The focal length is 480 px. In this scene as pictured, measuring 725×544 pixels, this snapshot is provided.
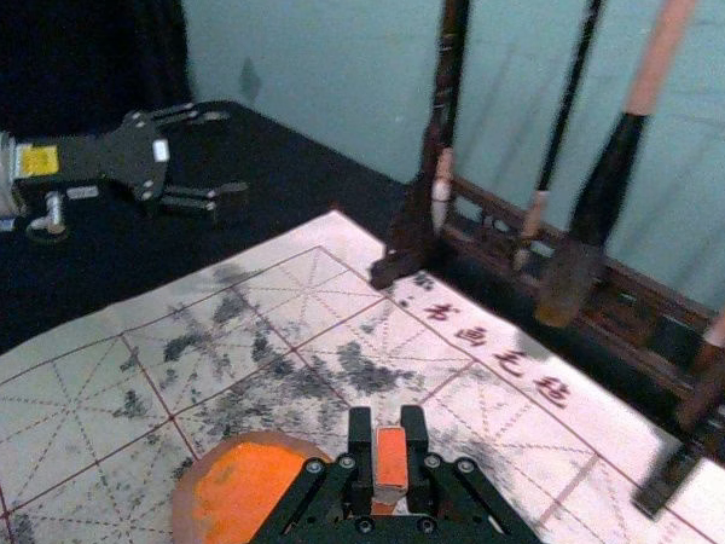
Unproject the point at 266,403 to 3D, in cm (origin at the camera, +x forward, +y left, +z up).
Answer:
(33.1, 6.7, -9.1)

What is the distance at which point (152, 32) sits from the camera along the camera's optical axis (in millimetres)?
837

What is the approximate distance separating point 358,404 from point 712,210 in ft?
0.974

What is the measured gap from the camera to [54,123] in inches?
33.46

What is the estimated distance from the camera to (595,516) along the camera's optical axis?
270 mm

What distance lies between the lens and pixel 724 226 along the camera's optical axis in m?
0.347

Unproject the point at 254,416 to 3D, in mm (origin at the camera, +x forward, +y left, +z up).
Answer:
(323, 73, -98)

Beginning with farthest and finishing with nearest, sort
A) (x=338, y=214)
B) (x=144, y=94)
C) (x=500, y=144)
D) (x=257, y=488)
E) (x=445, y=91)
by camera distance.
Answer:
(x=144, y=94) → (x=338, y=214) → (x=500, y=144) → (x=445, y=91) → (x=257, y=488)

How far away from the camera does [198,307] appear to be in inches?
16.03

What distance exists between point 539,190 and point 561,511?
191mm

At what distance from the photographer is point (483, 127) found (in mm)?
469

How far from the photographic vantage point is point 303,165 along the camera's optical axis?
2.031ft

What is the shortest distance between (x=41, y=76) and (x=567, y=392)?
0.931m

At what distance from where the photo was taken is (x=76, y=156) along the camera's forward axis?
1.061 ft

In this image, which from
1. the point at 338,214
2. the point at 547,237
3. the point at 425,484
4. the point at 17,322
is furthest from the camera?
the point at 338,214

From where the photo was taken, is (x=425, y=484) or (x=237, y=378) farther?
(x=237, y=378)

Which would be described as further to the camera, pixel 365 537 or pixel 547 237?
pixel 547 237

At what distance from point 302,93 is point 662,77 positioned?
52.7 cm

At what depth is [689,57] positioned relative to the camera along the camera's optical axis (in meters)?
0.321

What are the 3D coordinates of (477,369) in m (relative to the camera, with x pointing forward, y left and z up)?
(0.351, -0.085, -0.072)

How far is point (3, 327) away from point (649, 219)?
531 millimetres

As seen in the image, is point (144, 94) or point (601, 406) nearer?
point (601, 406)

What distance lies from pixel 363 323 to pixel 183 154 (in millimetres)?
405
